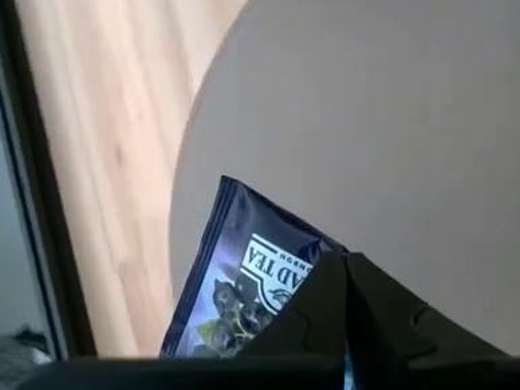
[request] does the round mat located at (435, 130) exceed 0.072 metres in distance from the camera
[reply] Yes.
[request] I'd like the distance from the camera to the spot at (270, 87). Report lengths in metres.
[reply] About 0.211 metres.
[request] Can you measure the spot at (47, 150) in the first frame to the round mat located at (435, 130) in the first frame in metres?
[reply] About 0.251 metres.
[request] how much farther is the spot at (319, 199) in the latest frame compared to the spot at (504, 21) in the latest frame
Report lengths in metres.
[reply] About 0.046 metres.
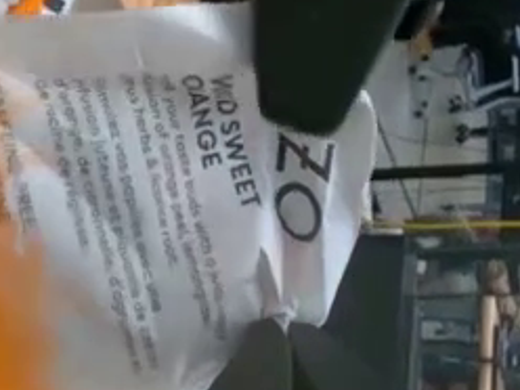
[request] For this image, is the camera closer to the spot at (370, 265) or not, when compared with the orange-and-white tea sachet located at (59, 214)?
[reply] No.
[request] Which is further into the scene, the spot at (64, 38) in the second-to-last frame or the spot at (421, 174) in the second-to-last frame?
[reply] The spot at (64, 38) in the second-to-last frame.
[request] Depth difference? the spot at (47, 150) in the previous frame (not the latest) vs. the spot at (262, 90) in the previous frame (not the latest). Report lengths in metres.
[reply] About 0.091 metres.
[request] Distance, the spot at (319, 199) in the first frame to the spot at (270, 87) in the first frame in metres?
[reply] About 0.059 metres.
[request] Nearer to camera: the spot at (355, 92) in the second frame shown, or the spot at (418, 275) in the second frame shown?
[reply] The spot at (355, 92) in the second frame shown.
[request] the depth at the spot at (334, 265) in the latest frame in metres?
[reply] About 0.107 metres.
